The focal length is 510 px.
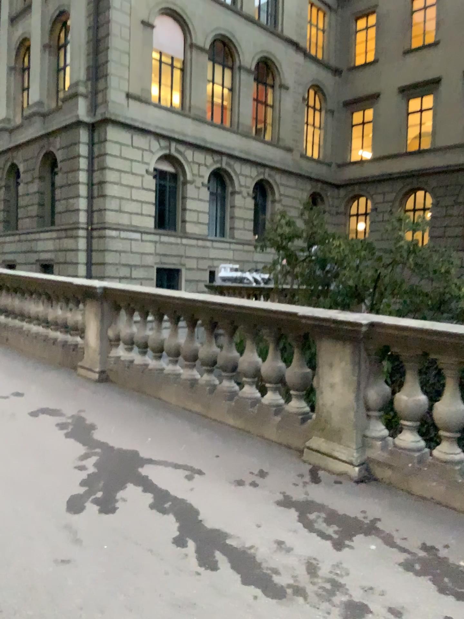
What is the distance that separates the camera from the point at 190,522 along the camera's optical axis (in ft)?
9.05

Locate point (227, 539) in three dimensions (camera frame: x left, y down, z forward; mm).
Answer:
(20, 1200, 2613)

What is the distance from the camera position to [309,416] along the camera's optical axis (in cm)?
391

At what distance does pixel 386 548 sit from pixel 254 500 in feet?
2.59

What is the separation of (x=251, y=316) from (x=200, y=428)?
1007 millimetres

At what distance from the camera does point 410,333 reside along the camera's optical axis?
314 centimetres

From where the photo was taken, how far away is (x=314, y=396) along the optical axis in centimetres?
386

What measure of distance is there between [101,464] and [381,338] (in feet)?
6.64

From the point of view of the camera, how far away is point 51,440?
3822mm

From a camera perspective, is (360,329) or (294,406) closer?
(360,329)

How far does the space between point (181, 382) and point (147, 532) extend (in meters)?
2.22

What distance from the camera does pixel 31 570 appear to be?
2287 mm

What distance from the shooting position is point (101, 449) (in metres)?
3.68

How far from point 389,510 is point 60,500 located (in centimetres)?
188

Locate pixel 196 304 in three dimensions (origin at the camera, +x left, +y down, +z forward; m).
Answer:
(0.32, 0.02, 4.63)

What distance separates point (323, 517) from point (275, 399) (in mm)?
1314

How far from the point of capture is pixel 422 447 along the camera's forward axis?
10.6 ft

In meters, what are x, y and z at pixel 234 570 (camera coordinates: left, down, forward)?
(-0.02, 1.23, 2.37)

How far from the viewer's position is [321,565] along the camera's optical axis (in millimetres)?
2416
